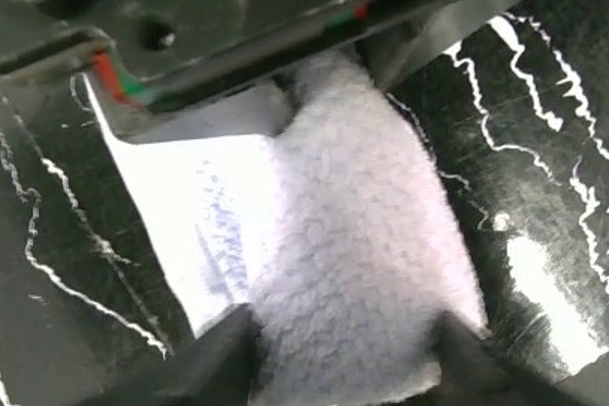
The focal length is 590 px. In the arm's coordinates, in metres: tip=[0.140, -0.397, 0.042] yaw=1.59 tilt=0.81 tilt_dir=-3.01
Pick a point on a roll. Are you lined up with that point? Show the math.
Roll: pixel (359, 232)
Where the gripper would land if lowered straight down: (346, 328)
Gap right in the picture ≈ 0.006 m
Gap up in the picture ≈ 0.025 m
Picture right, in the arm's axes = (cos(yaw), sin(yaw)) = (cos(1.59), sin(1.59)) = (-0.019, 1.000)
Picture up, in the arm's axes = (-sin(yaw), cos(yaw)) = (-1.000, -0.019)
Move = gap right * picture right + gap up * picture up = 0.006 * (-0.019, 1.000) + 0.025 * (-1.000, -0.019) = (-0.025, 0.006) m
Target = tip + move = (0.140, -0.397) + (-0.025, 0.006) = (0.115, -0.391) m
Distance to move = sqrt((-0.025)^2 + 0.006^2) = 0.026 m
Lined up (within 0.02 m)? 0.026 >= 0.02, so no
